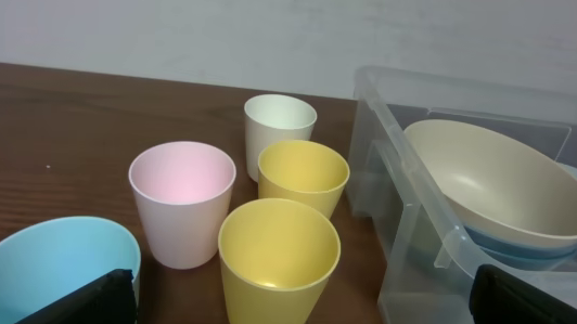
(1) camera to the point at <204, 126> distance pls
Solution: The camera is 19 inches from the point at <204, 126>.
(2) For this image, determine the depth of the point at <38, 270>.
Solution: Estimated at 8 inches.
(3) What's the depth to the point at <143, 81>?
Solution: Maybe 22 inches.
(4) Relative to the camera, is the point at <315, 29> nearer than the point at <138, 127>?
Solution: no
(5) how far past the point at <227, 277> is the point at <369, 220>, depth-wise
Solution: It's 6 inches farther away.
